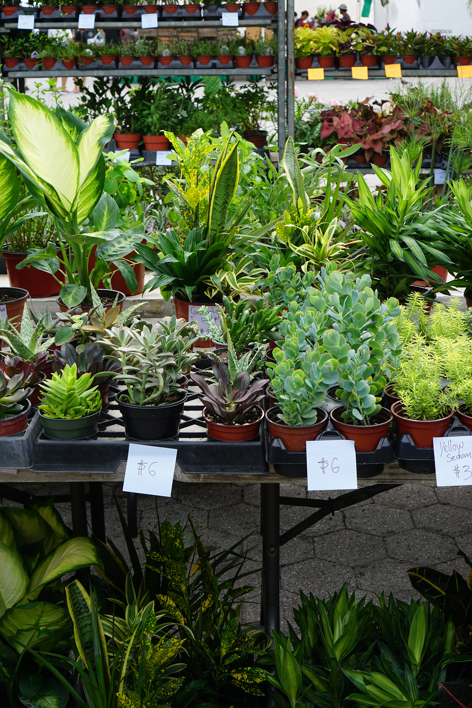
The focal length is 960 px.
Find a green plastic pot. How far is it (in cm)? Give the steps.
Position in the image: (71, 427)
Endpoints: (44, 428), (98, 425)
Size in the image = √((98 − 44)² + (428 − 425)²) = 54 px
Actual size ≈ 8.9 cm
Depth = focal length × actual size / size in the image = 960 × 8.9 / 54 = 158.2 cm
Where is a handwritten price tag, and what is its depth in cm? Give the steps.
Position in the image: (150, 470)
Endpoints: (123, 490), (175, 449)
Size in the image = √((175 − 123)² + (490 − 449)²) = 66 px
Actual size ≈ 10.9 cm
Depth = focal length × actual size / size in the image = 960 × 10.9 / 66 = 158.5 cm
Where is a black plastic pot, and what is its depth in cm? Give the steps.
Position in the image: (152, 420)
Endpoints: (123, 422), (180, 416)
Size in the image = √((180 − 123)² + (422 − 416)²) = 57 px
Actual size ≈ 9.5 cm
Depth = focal length × actual size / size in the image = 960 × 9.5 / 57 = 160.0 cm
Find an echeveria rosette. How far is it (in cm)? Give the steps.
Position in the image: (230, 394)
Endpoints: (192, 379), (261, 399)
Size in the image = √((261 − 192)² + (399 − 379)²) = 72 px
Actual size ≈ 12.0 cm
Depth = focal length × actual size / size in the image = 960 × 12.0 / 72 = 160.0 cm
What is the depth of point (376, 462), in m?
1.538
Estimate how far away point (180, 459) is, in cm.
158.4
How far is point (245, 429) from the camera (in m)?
1.571
